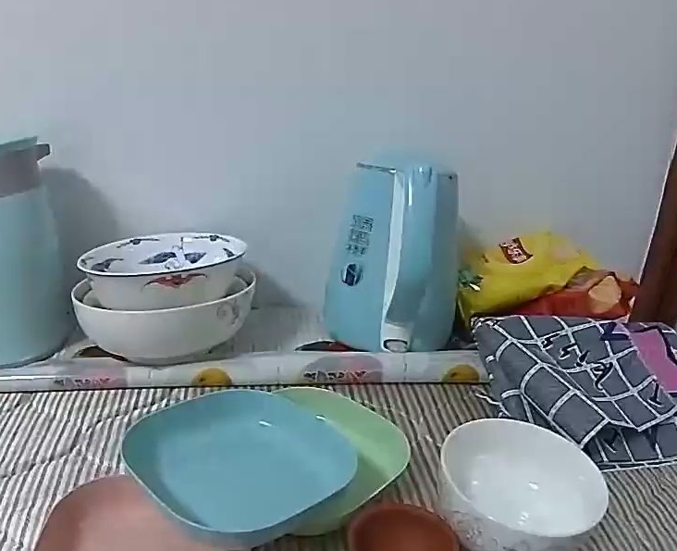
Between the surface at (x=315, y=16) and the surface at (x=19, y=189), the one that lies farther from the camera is the surface at (x=315, y=16).
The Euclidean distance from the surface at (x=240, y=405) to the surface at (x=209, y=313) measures 0.127 meters.
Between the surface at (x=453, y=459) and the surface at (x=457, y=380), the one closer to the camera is the surface at (x=453, y=459).
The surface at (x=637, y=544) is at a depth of 0.366 meters.
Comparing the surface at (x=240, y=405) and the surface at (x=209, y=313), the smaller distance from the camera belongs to the surface at (x=240, y=405).
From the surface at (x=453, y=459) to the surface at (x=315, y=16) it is 0.516 meters.
